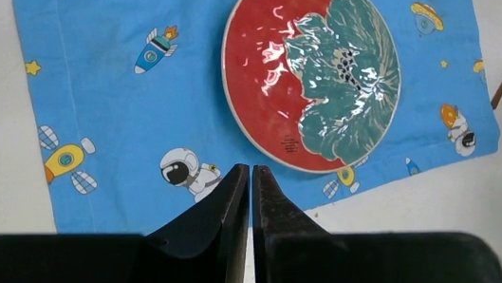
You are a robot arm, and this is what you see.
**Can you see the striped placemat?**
No.

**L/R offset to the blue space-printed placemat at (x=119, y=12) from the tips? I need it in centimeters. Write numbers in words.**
Twelve centimetres left.

